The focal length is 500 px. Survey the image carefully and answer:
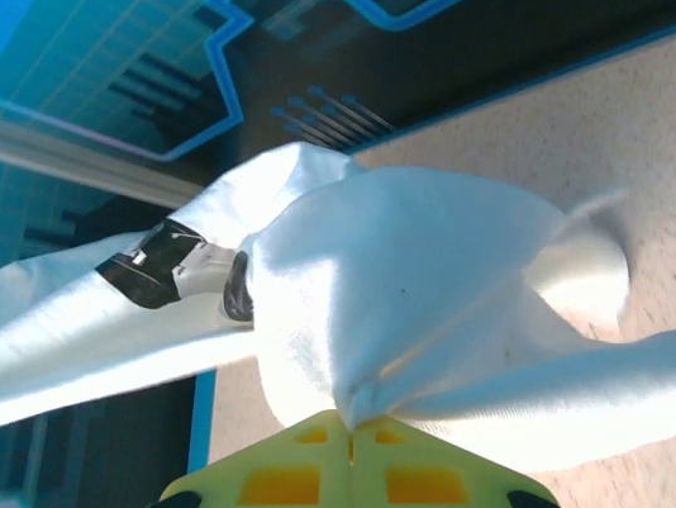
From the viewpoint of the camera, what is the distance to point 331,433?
8.0 centimetres

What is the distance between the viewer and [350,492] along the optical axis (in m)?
0.062

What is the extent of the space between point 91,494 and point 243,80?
65.6 centimetres

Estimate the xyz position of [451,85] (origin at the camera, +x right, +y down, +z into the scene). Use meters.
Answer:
(0.131, -0.194, 0.568)

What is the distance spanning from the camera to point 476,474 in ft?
0.217

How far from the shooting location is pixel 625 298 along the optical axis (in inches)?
16.64

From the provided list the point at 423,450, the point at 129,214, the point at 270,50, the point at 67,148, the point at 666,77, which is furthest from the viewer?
the point at 129,214

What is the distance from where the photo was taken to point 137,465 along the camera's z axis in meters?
0.810

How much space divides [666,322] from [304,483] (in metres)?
0.427

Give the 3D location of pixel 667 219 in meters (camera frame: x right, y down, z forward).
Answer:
(0.279, -0.029, 0.411)

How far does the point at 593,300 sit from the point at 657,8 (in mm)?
270

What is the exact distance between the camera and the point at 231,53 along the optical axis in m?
0.534

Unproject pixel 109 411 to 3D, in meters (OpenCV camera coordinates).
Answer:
(-0.365, 0.251, 0.793)

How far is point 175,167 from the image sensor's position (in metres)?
0.841

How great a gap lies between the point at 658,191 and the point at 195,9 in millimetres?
454

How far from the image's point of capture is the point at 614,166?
450 mm

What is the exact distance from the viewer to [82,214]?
801 millimetres

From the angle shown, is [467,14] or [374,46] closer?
[467,14]

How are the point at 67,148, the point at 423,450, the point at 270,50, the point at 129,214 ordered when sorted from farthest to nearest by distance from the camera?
the point at 129,214
the point at 67,148
the point at 270,50
the point at 423,450

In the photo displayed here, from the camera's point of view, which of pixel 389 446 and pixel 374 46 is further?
pixel 374 46

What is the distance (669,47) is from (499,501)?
1.691 feet

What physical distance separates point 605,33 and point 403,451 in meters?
0.528

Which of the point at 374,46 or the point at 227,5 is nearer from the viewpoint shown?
the point at 227,5
